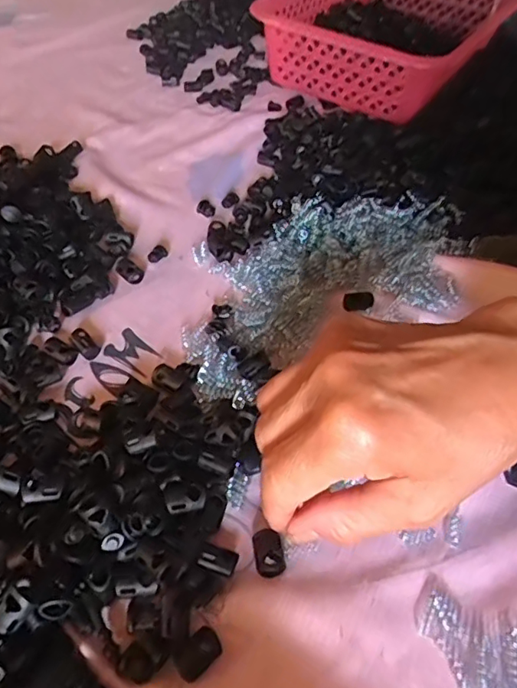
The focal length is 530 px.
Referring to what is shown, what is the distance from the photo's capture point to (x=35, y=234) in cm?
35.6

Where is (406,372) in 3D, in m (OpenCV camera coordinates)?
(0.057, 0.011, 0.209)

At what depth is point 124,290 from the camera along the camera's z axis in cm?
37.0

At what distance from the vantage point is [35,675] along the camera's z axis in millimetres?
217

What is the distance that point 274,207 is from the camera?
0.430 metres

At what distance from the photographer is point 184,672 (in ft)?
0.750

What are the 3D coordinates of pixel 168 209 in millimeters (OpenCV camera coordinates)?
(-74, -111, 432)

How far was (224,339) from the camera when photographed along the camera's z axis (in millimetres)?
332

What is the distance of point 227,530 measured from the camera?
10.68 inches

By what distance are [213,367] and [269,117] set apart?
1.056ft

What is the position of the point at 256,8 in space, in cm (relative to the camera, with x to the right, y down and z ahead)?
(-0.2, -32.4, 50.3)

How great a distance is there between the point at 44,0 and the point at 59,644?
765mm

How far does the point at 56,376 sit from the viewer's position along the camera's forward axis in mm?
311

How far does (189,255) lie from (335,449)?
236mm

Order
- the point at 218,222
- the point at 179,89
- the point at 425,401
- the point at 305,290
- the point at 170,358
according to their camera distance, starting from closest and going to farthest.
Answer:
the point at 425,401 → the point at 170,358 → the point at 305,290 → the point at 218,222 → the point at 179,89

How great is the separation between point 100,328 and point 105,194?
14.5 cm

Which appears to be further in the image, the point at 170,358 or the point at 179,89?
the point at 179,89

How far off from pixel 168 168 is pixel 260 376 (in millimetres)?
247

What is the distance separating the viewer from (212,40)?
2.087 feet

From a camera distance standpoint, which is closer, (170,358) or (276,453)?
(276,453)

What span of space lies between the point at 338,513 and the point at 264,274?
196 mm

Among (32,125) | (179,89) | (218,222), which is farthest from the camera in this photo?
(179,89)

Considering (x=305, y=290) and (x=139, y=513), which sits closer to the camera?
(x=139, y=513)
